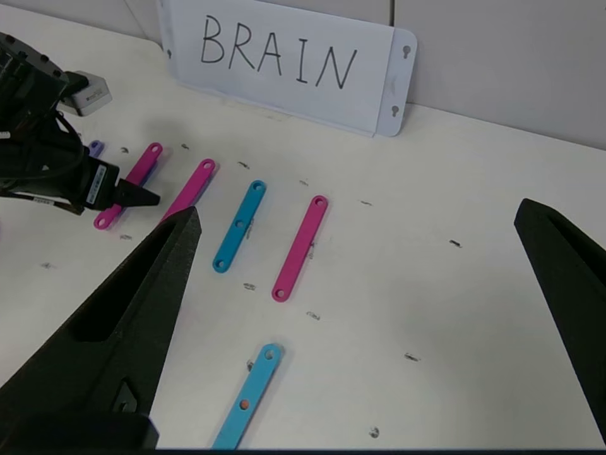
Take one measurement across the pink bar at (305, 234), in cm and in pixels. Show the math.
Actual span ≈ 12.9 cm
Edge pixels: (277, 301), (322, 196)
Span in the image = √((322 - 277)² + (301 - 196)²) = 114 px
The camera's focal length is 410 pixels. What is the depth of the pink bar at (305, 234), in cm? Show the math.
Depth = focal length · actual span / span in the image = 410 · 12.9 / 114 = 46.4 cm
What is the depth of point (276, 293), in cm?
43.1
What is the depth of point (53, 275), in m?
0.478
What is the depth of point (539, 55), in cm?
39.6
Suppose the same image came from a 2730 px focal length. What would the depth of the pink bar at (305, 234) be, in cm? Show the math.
Depth = focal length · actual span / span in the image = 2730 · 12.9 / 114 = 308.9 cm
